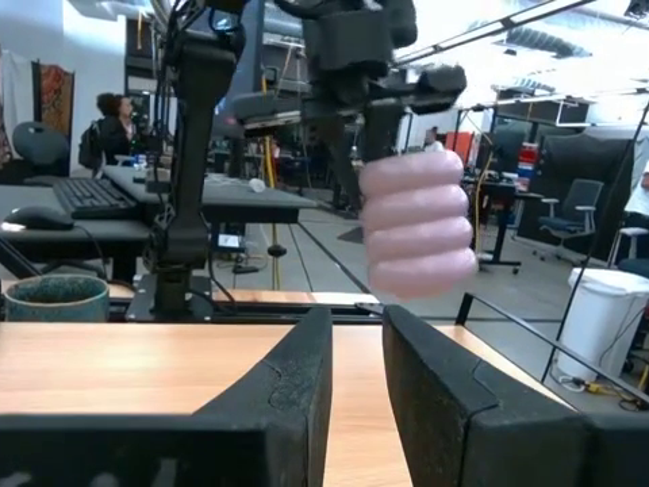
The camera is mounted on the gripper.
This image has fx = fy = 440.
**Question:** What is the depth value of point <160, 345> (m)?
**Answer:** 0.32

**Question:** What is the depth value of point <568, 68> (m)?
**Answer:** 4.55

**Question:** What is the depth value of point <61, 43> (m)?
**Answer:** 3.98

